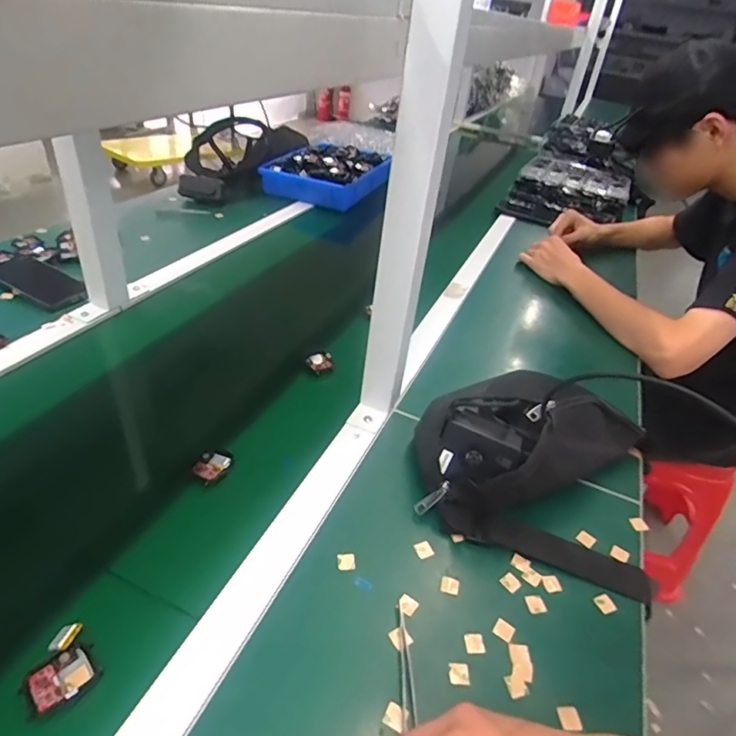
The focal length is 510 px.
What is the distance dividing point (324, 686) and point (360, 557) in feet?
0.369

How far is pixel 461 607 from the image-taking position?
444mm

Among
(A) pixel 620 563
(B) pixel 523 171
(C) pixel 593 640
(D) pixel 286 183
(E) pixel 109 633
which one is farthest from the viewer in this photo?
(B) pixel 523 171

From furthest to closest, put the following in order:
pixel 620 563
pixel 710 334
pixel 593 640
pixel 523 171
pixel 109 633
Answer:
1. pixel 523 171
2. pixel 710 334
3. pixel 620 563
4. pixel 593 640
5. pixel 109 633

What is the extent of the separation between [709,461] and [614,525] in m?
0.730

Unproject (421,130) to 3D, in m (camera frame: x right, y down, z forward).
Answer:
(0.047, -0.209, 0.448)

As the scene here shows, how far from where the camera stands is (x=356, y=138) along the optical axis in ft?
5.225

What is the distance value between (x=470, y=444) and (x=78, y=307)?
1.958ft

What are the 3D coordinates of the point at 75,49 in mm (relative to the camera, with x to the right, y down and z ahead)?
(-102, -111, 177)

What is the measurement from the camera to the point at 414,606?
1.430ft

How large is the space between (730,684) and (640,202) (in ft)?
4.303

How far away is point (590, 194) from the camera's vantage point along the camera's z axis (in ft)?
4.605

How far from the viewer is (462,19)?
0.399 metres

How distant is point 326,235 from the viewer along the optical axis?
131.4 centimetres

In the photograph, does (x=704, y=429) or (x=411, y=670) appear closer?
(x=411, y=670)

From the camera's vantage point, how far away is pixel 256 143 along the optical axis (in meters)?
1.382

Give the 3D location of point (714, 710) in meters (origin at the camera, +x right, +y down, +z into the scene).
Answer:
(0.780, 0.772, 1.147)

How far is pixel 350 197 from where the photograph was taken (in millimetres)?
1200

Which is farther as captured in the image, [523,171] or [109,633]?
[523,171]

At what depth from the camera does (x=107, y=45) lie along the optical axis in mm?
187

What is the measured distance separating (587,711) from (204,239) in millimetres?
1085

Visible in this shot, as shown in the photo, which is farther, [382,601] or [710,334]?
[710,334]

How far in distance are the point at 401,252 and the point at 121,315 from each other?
0.492m
